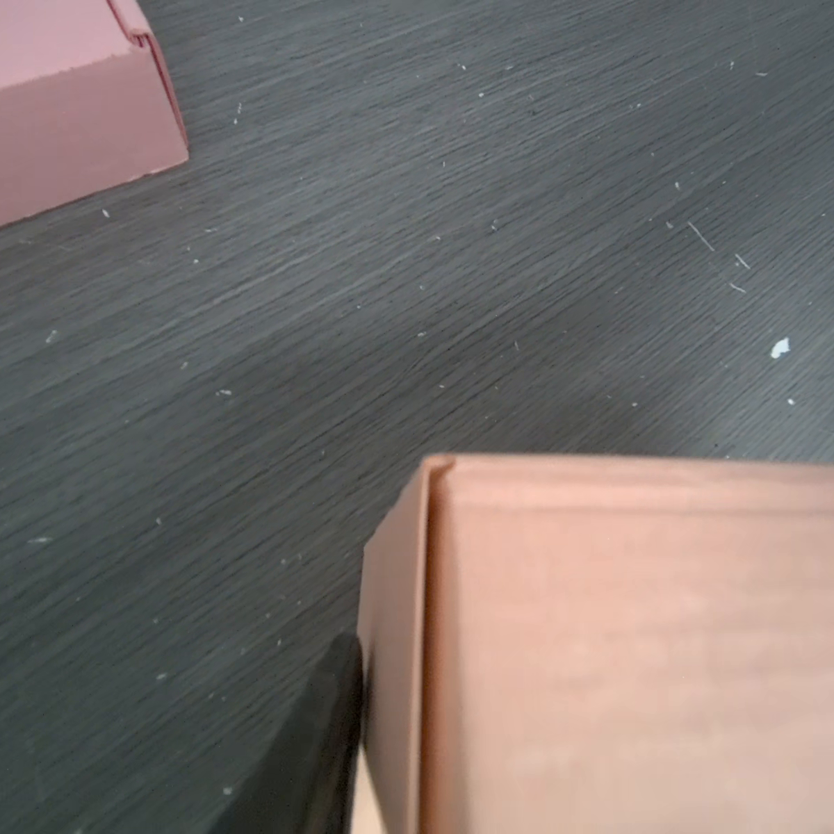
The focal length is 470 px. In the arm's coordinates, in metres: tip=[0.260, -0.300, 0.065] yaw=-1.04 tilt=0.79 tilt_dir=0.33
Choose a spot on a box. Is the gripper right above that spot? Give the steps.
Box: pixel (660, 644)
Going straight down, the gripper lands at: (390, 629)
Error right in the picture ≈ 0.016 m
Error up in the picture ≈ 0.011 m (measured in the arm's xy plane; from this camera angle, the point appears below the landing spot)
Picture right, in the arm's axes = (cos(yaw), sin(yaw)) = (cos(-1.04), sin(-1.04)) = (0.506, -0.862)
Picture up, in the arm's axes = (-sin(yaw), cos(yaw)) = (0.862, 0.506)
Move = error right * picture right + error up * picture up = 0.016 * (0.506, -0.862) + 0.011 * (0.862, 0.506) = (0.018, -0.008) m
New position = tip + move = (0.260, -0.300) + (0.018, -0.008) = (0.278, -0.308) m
Length of the move = sqrt(0.018^2 + (-0.008)^2) = 0.01970 m
Lined up (within 0.02 m)? 0.01970 < 0.02, so yes
